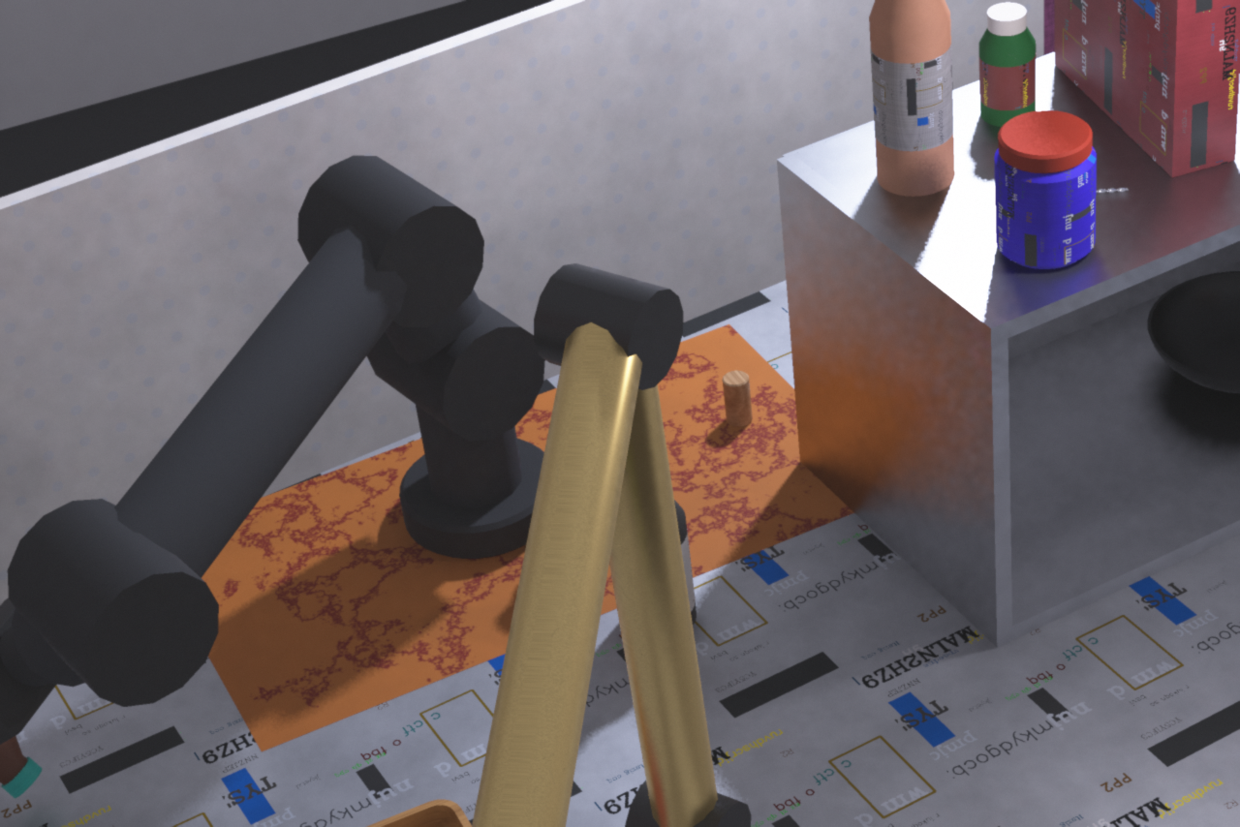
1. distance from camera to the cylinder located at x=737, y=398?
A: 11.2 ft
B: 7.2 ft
B
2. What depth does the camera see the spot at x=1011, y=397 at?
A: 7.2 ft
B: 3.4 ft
A
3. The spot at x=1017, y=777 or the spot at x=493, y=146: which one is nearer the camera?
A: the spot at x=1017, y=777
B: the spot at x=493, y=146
A
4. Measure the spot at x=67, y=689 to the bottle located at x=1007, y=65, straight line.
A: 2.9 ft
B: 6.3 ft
A
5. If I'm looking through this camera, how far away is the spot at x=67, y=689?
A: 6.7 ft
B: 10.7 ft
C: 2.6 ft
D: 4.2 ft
A
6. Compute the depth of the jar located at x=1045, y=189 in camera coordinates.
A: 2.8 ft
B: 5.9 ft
B
